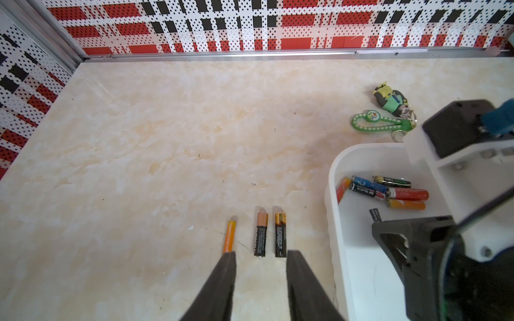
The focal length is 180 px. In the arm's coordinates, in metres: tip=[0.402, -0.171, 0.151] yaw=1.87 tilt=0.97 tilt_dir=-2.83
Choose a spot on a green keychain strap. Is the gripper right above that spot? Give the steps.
Green keychain strap: pixel (380, 122)
Where the gripper would land: (261, 262)
Gap right in the picture ≈ 0.202 m
Gap up in the picture ≈ 0.193 m
Picture right, in the arm's axes = (cos(yaw), sin(yaw)) = (cos(1.87), sin(1.87)) = (-0.295, 0.956)
Picture up, in the arm's axes = (-sin(yaw), cos(yaw)) = (-0.956, -0.295)
Move = gap right × picture right + gap up × picture up = 0.202 × (-0.295, 0.956) + 0.193 × (-0.956, -0.295) = (-0.244, 0.136) m
Target = tip + move = (0.402, -0.171) + (-0.244, 0.136) = (0.158, -0.035) m
Distance to move = √((-0.244)² + 0.136²) = 0.279 m
Lined up (within 0.02 m)? 0.279 ≥ 0.02, so no
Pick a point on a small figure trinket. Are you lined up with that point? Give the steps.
Small figure trinket: pixel (389, 98)
Where the gripper would land: (261, 262)
Gap right in the picture ≈ 0.214 m
Gap up in the picture ≈ 0.223 m
Picture right, in the arm's axes = (cos(yaw), sin(yaw)) = (cos(1.87), sin(1.87)) = (-0.295, 0.956)
Picture up, in the arm's axes = (-sin(yaw), cos(yaw)) = (-0.956, -0.295)
Move = gap right × picture right + gap up × picture up = 0.214 × (-0.295, 0.956) + 0.223 × (-0.956, -0.295) = (-0.276, 0.139) m
Target = tip + move = (0.402, -0.171) + (-0.276, 0.139) = (0.126, -0.032) m
Distance to move = √((-0.276)² + 0.139²) = 0.309 m
Lined up (within 0.02 m)? 0.309 ≥ 0.02, so no
